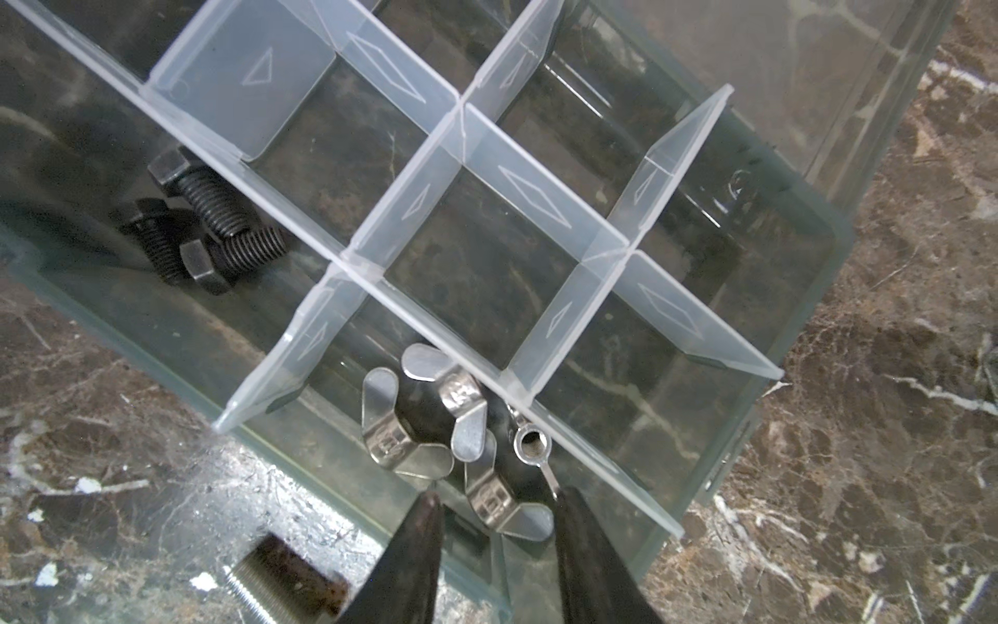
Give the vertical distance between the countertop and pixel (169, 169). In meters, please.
0.024 m
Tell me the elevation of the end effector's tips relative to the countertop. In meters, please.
0.078 m
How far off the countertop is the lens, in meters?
0.171 m
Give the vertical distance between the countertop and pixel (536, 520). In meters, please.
0.019 m
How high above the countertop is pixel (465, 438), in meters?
0.016 m
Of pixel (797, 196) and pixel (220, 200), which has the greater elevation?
pixel (797, 196)
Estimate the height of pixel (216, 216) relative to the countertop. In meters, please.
0.017 m
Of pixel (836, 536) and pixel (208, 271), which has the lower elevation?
pixel (836, 536)
